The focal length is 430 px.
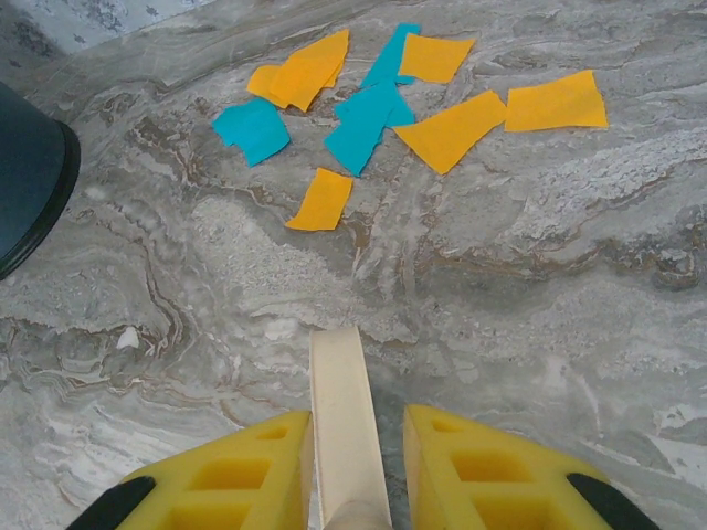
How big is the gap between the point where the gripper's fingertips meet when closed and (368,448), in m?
0.06

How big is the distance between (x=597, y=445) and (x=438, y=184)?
0.593ft

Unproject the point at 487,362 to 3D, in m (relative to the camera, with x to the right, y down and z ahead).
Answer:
(0.074, 0.054, 0.241)

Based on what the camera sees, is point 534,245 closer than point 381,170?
Yes

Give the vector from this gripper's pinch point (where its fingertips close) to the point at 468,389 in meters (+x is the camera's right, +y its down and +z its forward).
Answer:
(0.062, 0.033, 0.145)

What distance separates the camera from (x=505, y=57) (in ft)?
1.07

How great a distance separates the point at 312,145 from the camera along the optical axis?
0.36 m

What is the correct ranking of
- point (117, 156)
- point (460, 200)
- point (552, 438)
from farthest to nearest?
1. point (117, 156)
2. point (460, 200)
3. point (552, 438)

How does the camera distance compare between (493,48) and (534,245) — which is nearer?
(534,245)

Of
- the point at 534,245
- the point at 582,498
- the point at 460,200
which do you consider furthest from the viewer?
the point at 460,200

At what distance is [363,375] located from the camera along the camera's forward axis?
0.535 feet

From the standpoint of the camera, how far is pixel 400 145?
0.33 meters

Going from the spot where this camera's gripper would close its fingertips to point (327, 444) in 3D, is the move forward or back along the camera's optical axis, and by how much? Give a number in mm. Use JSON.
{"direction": "forward", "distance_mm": 57}

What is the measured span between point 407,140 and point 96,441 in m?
0.31

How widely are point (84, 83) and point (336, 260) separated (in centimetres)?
45.1

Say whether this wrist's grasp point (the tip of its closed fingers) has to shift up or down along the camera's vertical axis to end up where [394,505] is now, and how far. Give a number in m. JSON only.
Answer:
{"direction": "down", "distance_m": 0.091}

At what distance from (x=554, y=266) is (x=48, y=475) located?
0.37m

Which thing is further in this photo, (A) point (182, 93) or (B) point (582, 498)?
(A) point (182, 93)

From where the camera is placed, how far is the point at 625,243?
0.797ft

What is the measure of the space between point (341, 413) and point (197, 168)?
12.16 inches

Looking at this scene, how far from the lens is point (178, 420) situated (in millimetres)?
290

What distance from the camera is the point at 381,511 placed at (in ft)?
0.45

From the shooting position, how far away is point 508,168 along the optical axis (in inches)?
11.31

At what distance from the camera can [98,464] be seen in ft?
0.97

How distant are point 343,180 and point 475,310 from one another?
142 mm

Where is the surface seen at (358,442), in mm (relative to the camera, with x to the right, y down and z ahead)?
(1, 62, 150)

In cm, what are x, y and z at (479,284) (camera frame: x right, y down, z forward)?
(7.6, 1.1, 26.1)
